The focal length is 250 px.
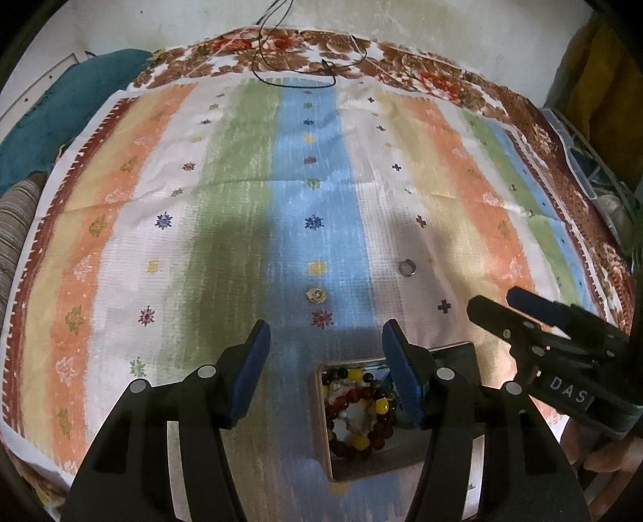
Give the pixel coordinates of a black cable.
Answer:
(297, 76)

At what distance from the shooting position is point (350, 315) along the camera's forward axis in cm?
24.6

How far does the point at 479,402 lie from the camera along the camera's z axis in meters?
0.063

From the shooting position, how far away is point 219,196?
285 mm

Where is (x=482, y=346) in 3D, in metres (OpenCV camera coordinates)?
(0.188, 0.097, 0.242)

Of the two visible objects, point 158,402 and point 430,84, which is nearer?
point 158,402

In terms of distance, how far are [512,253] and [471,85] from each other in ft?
2.375

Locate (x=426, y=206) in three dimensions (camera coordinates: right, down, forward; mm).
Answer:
(143, -83, 325)

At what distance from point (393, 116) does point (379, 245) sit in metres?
0.340

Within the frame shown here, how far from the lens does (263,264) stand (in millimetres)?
256

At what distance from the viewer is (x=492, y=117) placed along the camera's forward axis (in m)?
0.588

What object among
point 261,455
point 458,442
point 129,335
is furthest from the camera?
point 129,335

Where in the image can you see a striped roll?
(16, 216)

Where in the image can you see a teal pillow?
(60, 115)

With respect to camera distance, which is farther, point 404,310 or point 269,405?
point 404,310

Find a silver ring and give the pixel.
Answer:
[408, 267]

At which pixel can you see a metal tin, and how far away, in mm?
(455, 353), 178 mm

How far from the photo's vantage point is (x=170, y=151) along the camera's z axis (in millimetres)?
314

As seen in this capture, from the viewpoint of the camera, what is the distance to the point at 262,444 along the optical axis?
0.556 feet

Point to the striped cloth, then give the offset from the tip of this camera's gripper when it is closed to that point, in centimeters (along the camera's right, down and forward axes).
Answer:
[240, 200], offset (-10.5, -11.5, 15.7)

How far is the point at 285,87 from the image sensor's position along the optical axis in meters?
0.441

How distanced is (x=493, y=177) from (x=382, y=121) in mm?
267

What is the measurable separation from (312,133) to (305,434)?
41.8 cm
